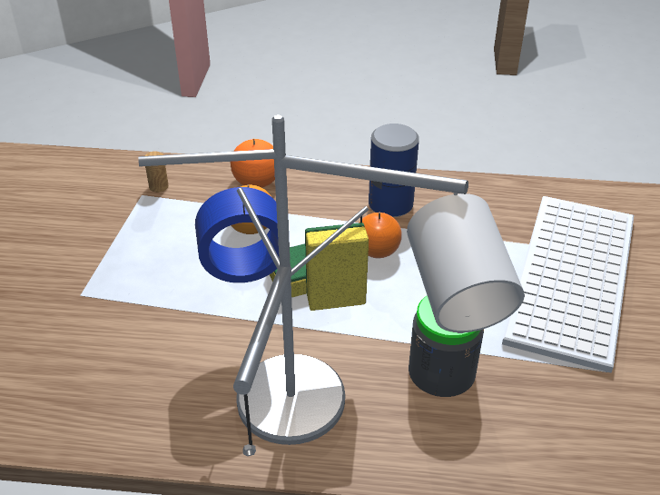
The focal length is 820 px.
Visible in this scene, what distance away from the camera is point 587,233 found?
44.20 inches

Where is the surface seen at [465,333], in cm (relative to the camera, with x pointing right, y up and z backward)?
(14.4, -9.2, -86.6)

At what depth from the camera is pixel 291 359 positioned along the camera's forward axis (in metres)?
0.87

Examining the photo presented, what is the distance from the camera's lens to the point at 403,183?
2.157 feet

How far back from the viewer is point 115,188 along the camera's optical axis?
1.23 metres

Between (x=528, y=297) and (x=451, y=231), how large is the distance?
437mm

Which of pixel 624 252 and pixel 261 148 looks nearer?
pixel 624 252

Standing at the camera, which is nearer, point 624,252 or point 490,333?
point 490,333

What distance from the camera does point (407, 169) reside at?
112.2cm

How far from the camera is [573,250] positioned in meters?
1.10

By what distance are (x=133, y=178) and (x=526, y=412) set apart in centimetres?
68.1

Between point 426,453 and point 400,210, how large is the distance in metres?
0.40

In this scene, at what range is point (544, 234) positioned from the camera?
3.678ft

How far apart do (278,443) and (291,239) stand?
0.34m

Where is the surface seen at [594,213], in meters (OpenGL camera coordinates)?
(0.376, 0.048, -1.156)

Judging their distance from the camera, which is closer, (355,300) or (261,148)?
(355,300)

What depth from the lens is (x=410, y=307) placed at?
1039 millimetres

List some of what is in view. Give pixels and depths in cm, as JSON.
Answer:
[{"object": "can", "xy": [397, 155], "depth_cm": 110.1}, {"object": "jar", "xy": [442, 355], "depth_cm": 88.0}, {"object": "mug", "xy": [463, 262], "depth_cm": 61.0}, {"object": "cylinder", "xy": [156, 175], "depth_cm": 119.9}]
